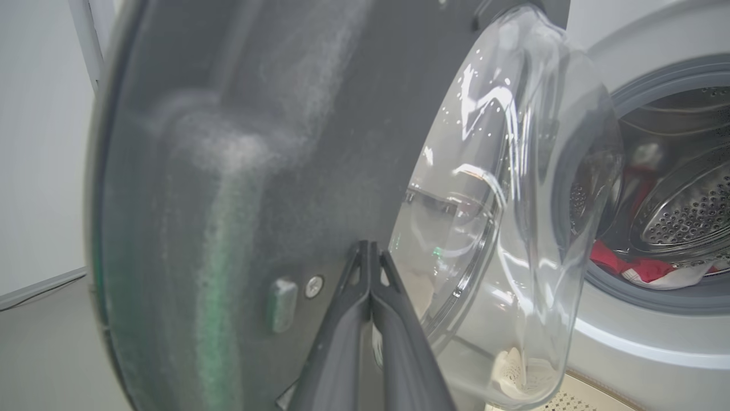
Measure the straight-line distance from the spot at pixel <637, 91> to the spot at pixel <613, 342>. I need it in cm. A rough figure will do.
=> About 36 centimetres.
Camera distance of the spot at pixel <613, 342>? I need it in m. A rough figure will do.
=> About 0.42 metres.
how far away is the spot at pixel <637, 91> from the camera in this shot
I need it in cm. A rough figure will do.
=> About 30 centimetres.
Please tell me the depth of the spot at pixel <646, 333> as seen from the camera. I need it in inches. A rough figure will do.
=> About 15 inches.
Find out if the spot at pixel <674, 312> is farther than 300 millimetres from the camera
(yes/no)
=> Yes.
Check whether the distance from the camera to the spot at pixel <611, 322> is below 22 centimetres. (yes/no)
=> No.
